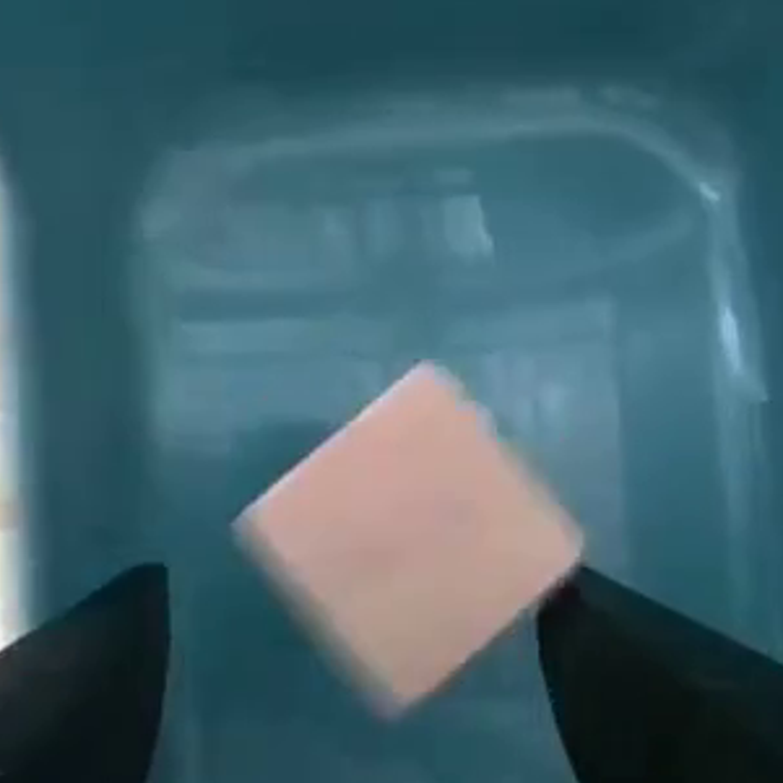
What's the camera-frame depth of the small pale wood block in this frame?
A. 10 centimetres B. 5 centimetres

A

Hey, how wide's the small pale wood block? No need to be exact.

3 centimetres.

